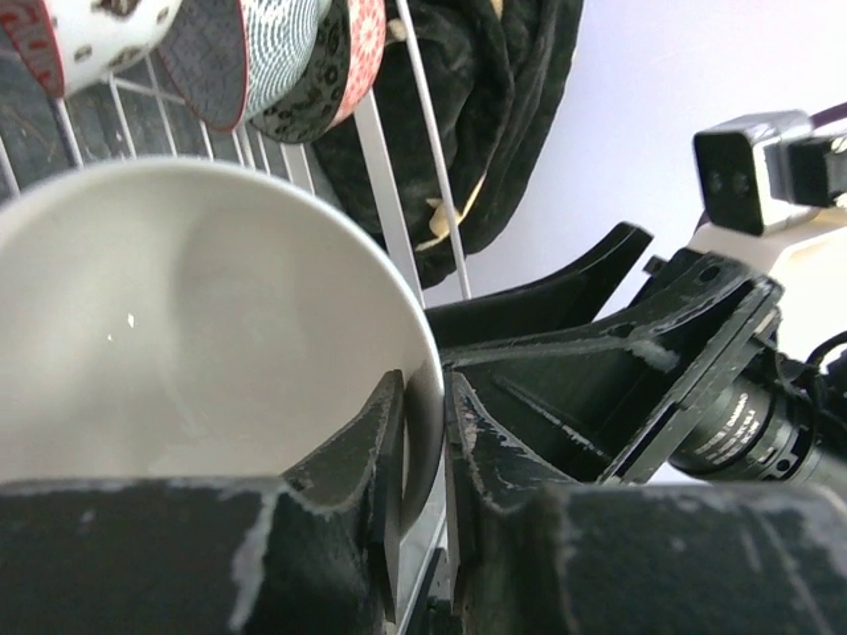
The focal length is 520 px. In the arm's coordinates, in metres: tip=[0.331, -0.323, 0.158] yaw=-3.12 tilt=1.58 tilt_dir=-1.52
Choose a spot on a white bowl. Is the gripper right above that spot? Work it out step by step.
White bowl: pixel (201, 318)
Where the gripper would land: (224, 423)
Offset right in the picture ≈ -0.025 m
Offset up in the picture ≈ 0.024 m
Picture right, in the arm's axes = (cos(yaw), sin(yaw)) = (cos(-3.12), sin(-3.12)) = (-1.000, -0.022)
Picture up, in the arm's axes = (-sin(yaw), cos(yaw)) = (0.022, -1.000)
Move = offset right × picture right + offset up × picture up = -0.025 × (-1.000, -0.022) + 0.024 × (0.022, -1.000) = (0.026, -0.023) m
New position = tip + move = (0.331, -0.323) + (0.026, -0.023) = (0.357, -0.346) m
Length of the move = √(0.026² + (-0.023)²) = 0.035 m
Lined up (within 0.02 m)? 0.035 ≥ 0.02, so no
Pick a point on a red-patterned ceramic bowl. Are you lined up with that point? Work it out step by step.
Red-patterned ceramic bowl: pixel (342, 69)
Where the gripper would land: (224, 423)
Offset right in the picture ≈ -0.038 m (as if seen from straight overhead; perspective puts the point's pixel right of the landing spot)
Offset up in the picture ≈ 0.150 m
Picture right, in the arm's axes = (cos(yaw), sin(yaw)) = (cos(-3.12), sin(-3.12)) = (-1.000, -0.022)
Picture up, in the arm's axes = (-sin(yaw), cos(yaw)) = (0.022, -1.000)
Move = offset right × picture right + offset up × picture up = -0.038 × (-1.000, -0.022) + 0.150 × (0.022, -1.000) = (0.041, -0.149) m
New position = tip + move = (0.331, -0.323) + (0.041, -0.149) = (0.372, -0.472) m
Length of the move = √(0.041² + (-0.149)²) = 0.155 m
Lined up (within 0.02 m)? 0.155 ≥ 0.02, so no
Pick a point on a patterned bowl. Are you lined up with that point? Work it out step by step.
Patterned bowl: pixel (69, 42)
Where the gripper would land: (224, 423)
Offset right in the picture ≈ -0.101 m
Offset up in the picture ≈ 0.039 m
Picture right, in the arm's axes = (cos(yaw), sin(yaw)) = (cos(-3.12), sin(-3.12)) = (-1.000, -0.022)
Picture up, in the arm's axes = (-sin(yaw), cos(yaw)) = (0.022, -1.000)
Move = offset right × picture right + offset up × picture up = -0.101 × (-1.000, -0.022) + 0.039 × (0.022, -1.000) = (0.102, -0.037) m
New position = tip + move = (0.331, -0.323) + (0.102, -0.037) = (0.433, -0.360) m
Length of the move = √(0.102² + (-0.037)²) = 0.109 m
Lined up (within 0.02 m)? 0.109 ≥ 0.02, so no
